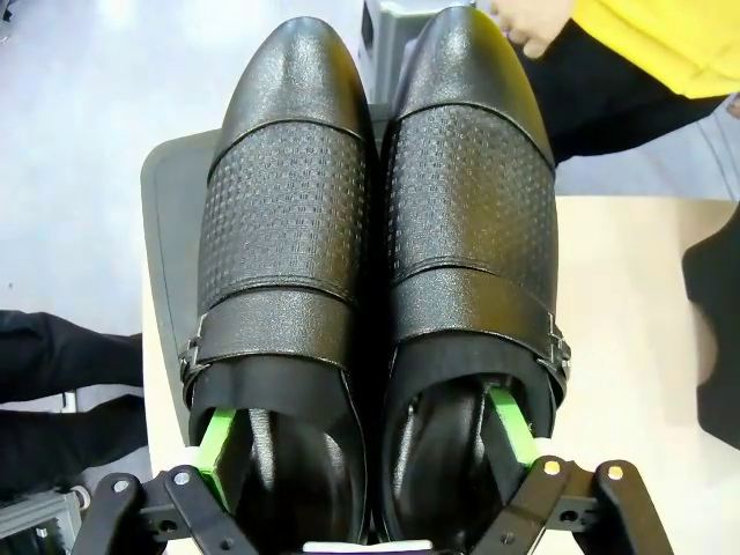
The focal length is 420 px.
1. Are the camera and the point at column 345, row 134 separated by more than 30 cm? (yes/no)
No
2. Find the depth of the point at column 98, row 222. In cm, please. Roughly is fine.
That's 126 cm.
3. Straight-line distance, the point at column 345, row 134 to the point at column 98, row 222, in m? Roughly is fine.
Roughly 1.48 m in a straight line.
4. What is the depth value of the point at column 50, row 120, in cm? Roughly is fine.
Approximately 137 cm.
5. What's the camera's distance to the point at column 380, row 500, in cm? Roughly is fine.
It's roughly 12 cm from the lens.
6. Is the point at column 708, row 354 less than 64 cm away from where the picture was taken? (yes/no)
Yes
